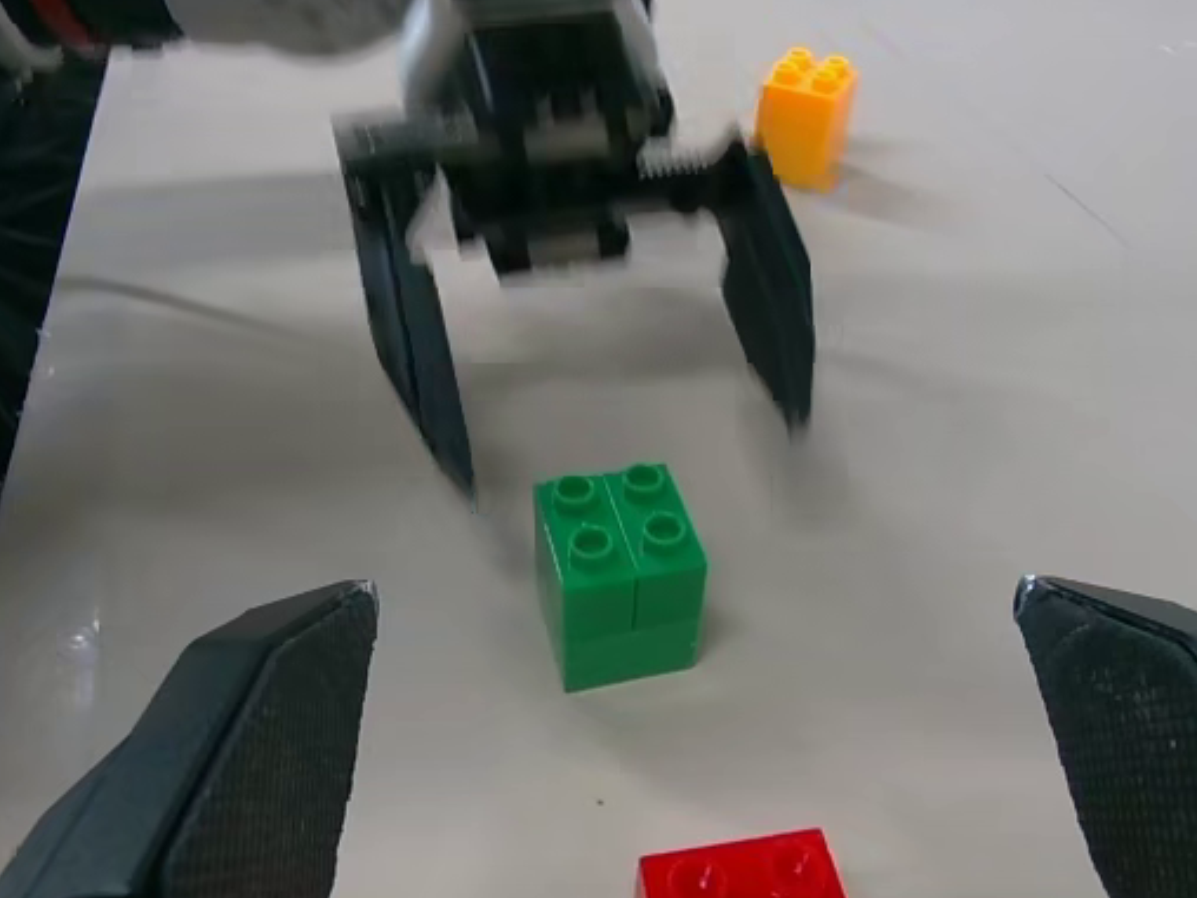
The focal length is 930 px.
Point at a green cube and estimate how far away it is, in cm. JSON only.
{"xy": [618, 550], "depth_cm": 19.6}
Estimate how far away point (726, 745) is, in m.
0.202
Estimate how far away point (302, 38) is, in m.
0.254
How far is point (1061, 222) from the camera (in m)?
0.352
